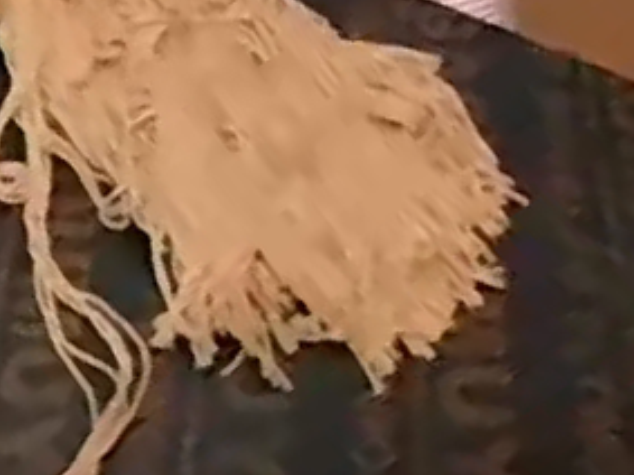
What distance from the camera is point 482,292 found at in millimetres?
536

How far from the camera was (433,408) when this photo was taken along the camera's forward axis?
501 millimetres

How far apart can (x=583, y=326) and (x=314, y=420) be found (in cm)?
11.8

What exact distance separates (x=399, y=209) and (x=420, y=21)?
5.71 inches

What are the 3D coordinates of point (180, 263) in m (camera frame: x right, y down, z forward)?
(-0.054, 0.010, 0.531)

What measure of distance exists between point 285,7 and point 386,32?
0.079 m

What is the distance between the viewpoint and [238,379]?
0.503 meters

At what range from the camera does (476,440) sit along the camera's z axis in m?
0.493

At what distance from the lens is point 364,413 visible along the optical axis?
49.5cm

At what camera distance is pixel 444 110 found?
0.566 m

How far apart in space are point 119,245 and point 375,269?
0.339 feet

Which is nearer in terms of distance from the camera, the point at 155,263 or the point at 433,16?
the point at 155,263

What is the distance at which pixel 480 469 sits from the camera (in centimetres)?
48.4

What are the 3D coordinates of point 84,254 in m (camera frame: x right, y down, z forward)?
(-0.094, 0.007, 0.539)

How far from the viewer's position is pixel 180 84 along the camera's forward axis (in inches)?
21.75

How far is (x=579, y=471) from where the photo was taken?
0.488 meters

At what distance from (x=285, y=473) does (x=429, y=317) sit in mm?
90

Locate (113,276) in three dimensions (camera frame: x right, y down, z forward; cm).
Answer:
(-8.1, 1.6, 53.0)

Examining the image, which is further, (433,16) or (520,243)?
(433,16)

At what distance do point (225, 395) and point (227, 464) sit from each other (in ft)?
0.099
